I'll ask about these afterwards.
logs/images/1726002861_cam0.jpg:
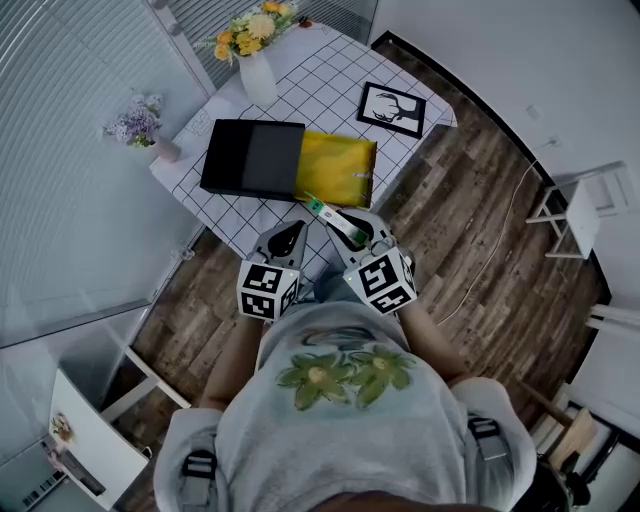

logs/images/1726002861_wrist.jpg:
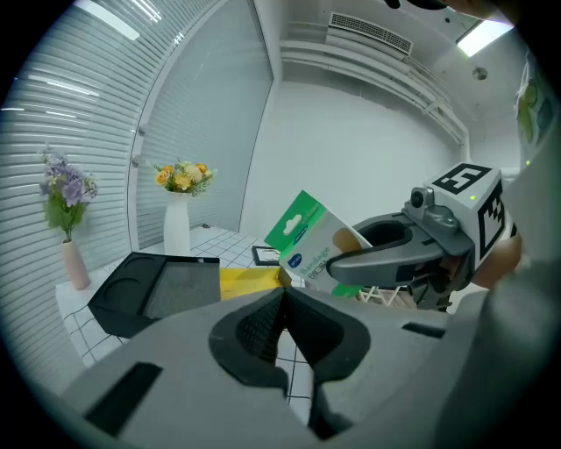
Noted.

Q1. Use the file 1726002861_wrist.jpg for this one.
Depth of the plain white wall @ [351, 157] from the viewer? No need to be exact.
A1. About 1191 millimetres

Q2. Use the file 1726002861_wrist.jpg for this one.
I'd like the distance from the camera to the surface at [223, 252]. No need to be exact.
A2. About 539 millimetres

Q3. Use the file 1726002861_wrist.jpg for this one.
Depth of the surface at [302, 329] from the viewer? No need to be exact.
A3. About 77 millimetres

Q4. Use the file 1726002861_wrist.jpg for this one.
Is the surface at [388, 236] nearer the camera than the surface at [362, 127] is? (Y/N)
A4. Y

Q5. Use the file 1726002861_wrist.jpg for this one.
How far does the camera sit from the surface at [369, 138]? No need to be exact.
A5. About 1126 millimetres

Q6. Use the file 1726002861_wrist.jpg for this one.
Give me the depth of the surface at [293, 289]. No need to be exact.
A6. About 104 millimetres

